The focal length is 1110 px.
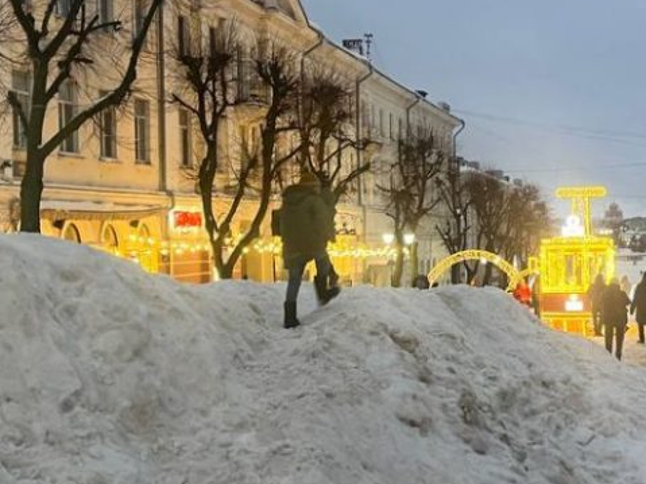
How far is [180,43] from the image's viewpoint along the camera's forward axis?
3204 centimetres

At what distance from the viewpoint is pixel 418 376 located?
733cm

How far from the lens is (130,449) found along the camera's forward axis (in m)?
5.62

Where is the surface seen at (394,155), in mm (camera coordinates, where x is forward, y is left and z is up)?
(56922, -3688, 4374)

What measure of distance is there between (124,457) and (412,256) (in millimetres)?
47894

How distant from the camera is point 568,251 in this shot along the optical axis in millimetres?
29026

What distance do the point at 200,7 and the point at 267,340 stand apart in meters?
28.5

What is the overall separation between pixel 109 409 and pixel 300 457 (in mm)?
1097

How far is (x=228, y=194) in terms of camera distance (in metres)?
38.8

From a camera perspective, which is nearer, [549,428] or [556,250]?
[549,428]

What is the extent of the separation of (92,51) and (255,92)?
691cm

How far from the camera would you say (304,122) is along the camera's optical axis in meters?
32.1

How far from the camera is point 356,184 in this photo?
5172 cm

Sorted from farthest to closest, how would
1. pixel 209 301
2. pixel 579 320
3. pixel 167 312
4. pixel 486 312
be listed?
pixel 579 320
pixel 486 312
pixel 209 301
pixel 167 312

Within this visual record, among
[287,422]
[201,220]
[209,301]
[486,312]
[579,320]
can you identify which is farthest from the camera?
[201,220]

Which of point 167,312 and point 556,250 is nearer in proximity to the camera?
point 167,312

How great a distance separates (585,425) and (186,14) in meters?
27.9

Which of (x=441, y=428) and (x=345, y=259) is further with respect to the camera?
(x=345, y=259)

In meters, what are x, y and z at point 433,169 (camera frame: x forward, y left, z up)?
(48.32, -4.83, 3.15)

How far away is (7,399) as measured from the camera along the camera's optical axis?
5568mm

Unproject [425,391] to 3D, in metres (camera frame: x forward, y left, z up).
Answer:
(7.11, -0.66, -0.96)

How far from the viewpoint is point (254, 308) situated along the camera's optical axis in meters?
9.00

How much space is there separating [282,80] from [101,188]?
221 inches
